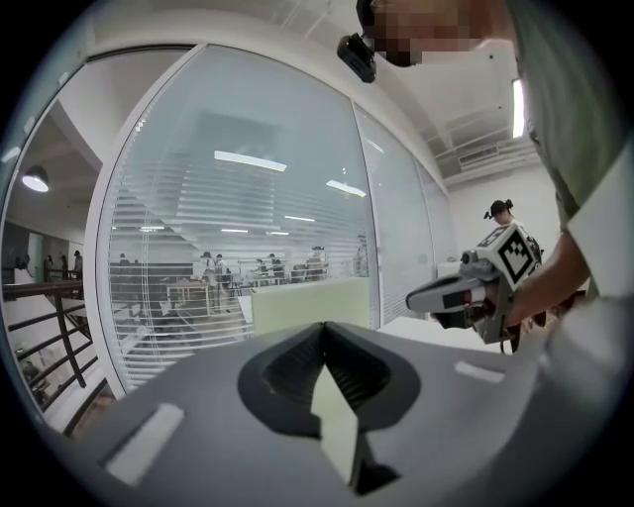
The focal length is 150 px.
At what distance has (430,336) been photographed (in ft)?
1.495

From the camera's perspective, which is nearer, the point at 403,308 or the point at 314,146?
the point at 314,146

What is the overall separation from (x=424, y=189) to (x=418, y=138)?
129.0 centimetres

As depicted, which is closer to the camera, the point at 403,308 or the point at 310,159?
the point at 310,159

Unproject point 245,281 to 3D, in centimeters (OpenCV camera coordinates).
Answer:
(-21.6, 9.0, 40.8)

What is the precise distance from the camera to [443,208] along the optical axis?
6.251 ft

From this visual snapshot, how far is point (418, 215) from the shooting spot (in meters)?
1.157

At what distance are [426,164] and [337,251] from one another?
2.177 m

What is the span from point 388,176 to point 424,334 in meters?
0.974

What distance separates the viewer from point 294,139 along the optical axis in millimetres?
539

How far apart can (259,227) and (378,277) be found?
2.003ft

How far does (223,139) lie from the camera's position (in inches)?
14.92

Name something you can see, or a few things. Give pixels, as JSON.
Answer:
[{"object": "box", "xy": [307, 302]}]

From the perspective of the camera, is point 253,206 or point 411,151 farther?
point 411,151

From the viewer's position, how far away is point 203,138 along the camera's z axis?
0.341 meters

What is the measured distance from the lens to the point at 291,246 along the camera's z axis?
50.3 centimetres

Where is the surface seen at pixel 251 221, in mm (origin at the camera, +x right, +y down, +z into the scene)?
(-208, -92, 431)

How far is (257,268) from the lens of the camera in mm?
432
